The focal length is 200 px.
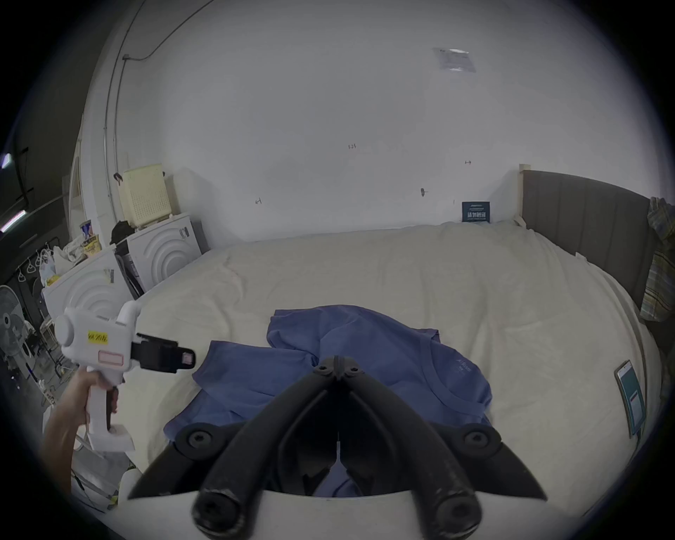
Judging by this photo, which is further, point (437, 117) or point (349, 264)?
point (437, 117)

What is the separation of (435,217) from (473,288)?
68.7cm

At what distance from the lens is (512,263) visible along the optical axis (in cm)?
45.1

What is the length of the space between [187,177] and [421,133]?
1.68 m

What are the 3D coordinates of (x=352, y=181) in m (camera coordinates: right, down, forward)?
(0.082, -0.469, 0.996)

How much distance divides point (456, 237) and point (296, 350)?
72.9 cm

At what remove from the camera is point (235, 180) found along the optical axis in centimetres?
113.4

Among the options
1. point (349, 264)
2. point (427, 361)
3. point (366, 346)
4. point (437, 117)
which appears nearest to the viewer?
point (427, 361)

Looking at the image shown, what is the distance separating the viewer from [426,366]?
258 millimetres

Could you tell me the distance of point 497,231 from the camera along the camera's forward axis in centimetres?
69.3

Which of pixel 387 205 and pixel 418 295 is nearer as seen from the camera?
pixel 418 295

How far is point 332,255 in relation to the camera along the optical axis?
745 millimetres

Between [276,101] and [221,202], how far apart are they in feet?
2.56

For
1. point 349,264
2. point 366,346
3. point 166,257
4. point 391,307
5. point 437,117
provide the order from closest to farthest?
point 366,346, point 391,307, point 349,264, point 437,117, point 166,257

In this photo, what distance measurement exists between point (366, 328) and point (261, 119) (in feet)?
4.16

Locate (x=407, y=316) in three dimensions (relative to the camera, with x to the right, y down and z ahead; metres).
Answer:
(0.140, 0.093, 0.379)

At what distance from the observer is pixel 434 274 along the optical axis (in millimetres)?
496

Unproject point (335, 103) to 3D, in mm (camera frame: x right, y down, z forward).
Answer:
(-11, -881, 816)

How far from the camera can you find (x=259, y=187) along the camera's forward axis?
112.5 centimetres

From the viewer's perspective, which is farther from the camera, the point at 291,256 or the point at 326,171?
the point at 326,171

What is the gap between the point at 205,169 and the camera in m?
1.14

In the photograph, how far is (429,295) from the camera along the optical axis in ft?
1.38

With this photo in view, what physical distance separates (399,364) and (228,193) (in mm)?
1414
